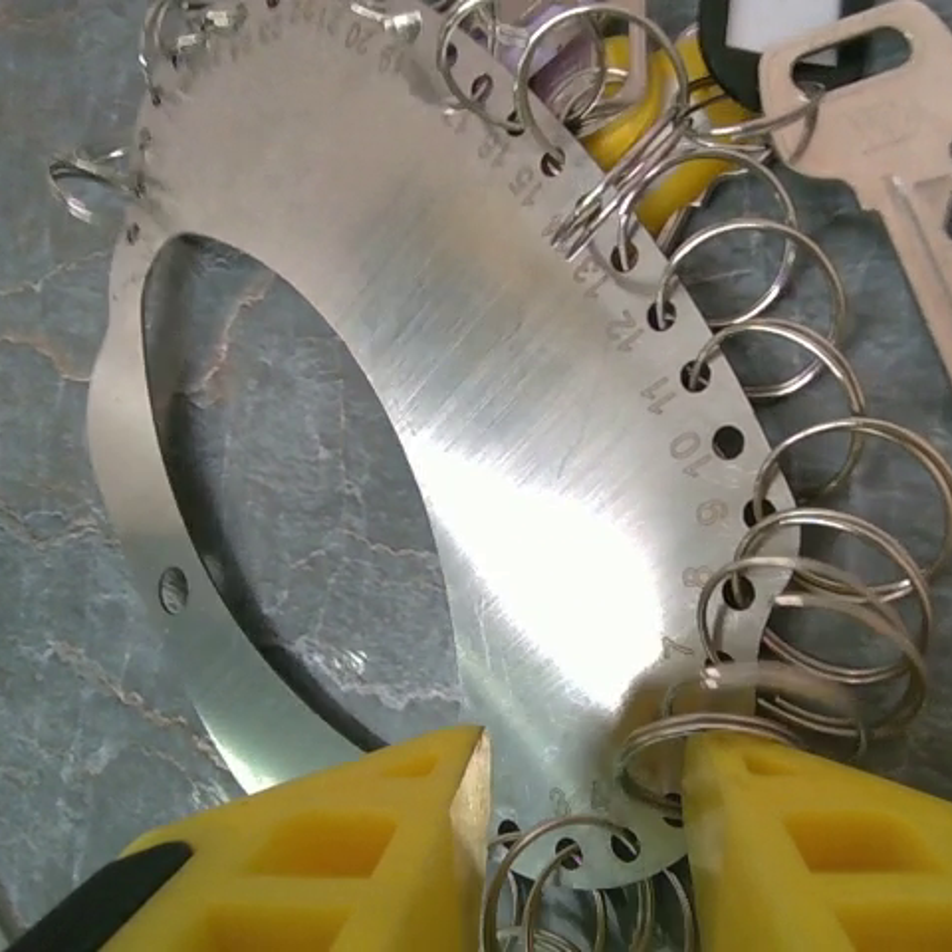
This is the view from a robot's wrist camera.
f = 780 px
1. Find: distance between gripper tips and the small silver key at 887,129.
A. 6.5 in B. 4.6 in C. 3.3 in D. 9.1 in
C
